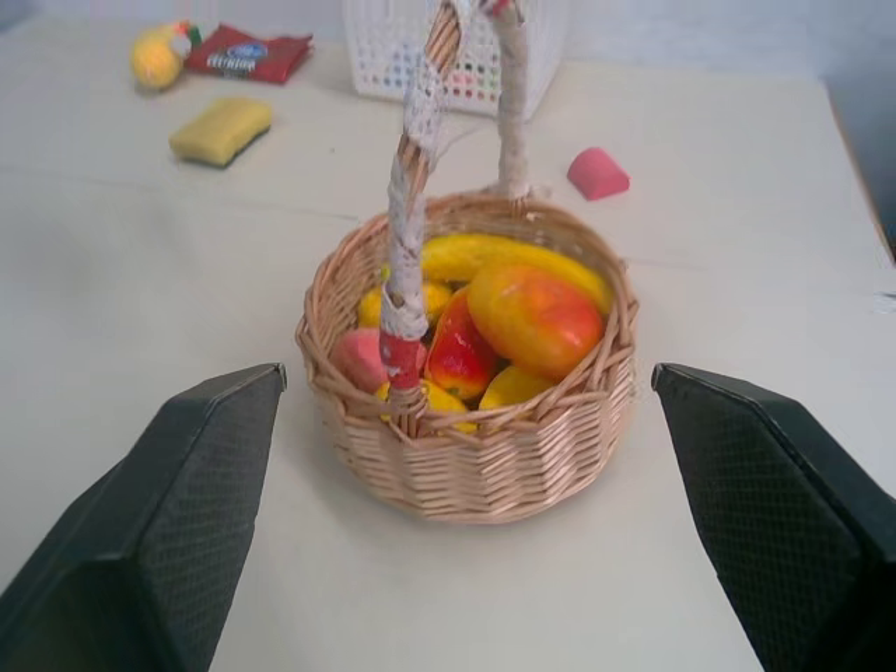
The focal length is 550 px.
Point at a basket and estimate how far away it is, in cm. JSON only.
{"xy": [536, 451], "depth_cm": 24.7}
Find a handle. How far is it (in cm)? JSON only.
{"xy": [402, 328], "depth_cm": 20.5}
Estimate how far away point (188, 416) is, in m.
0.071
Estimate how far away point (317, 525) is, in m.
0.304
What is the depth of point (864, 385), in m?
0.351
